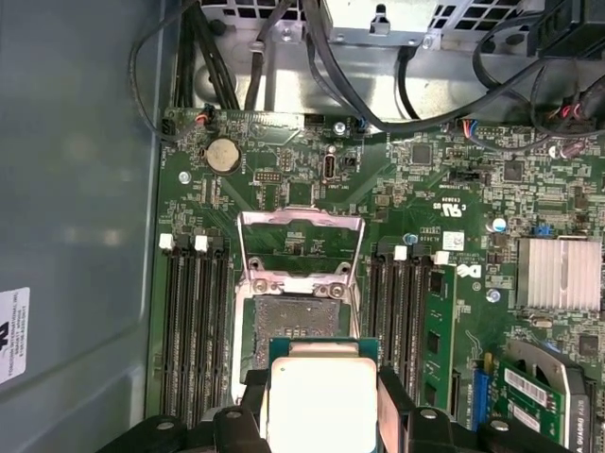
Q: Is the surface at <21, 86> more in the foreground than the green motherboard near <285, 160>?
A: Yes
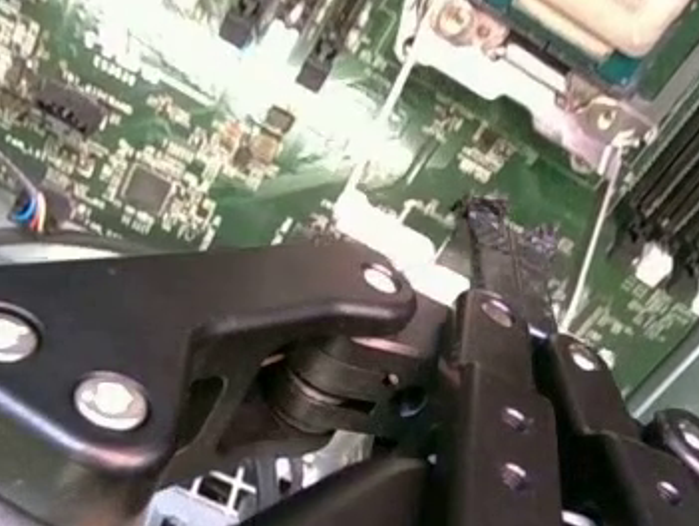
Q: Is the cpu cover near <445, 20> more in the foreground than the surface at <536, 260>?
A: No
